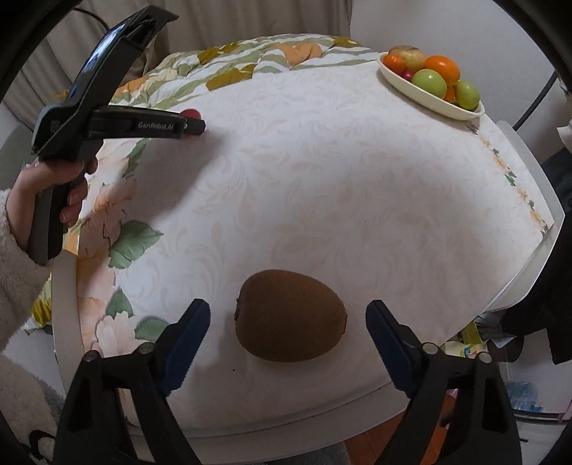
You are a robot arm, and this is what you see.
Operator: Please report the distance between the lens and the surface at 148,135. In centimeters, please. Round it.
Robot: Roughly 12 centimeters.
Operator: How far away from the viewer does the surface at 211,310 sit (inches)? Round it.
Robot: Roughly 6 inches.
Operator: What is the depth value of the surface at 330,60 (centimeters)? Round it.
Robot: Roughly 63 centimeters.
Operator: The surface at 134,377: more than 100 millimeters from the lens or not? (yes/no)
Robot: No.
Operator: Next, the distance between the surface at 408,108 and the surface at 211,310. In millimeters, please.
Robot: Roughly 329 millimeters.
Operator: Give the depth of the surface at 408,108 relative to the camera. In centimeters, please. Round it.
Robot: Roughly 22 centimeters.
